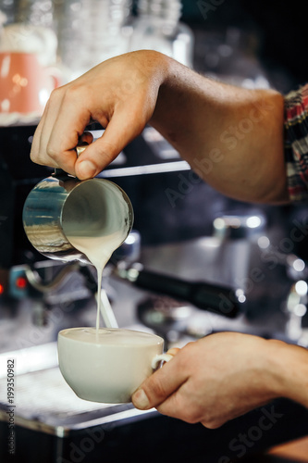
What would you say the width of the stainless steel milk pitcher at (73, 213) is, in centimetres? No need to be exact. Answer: I'd estimate 9 centimetres.
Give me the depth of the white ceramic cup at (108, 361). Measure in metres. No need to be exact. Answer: The depth is 0.95 metres.
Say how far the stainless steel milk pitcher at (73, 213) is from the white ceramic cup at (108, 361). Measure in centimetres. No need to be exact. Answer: Around 14 centimetres, point to point.
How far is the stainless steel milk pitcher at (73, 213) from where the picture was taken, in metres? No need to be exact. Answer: About 0.95 metres from the camera.
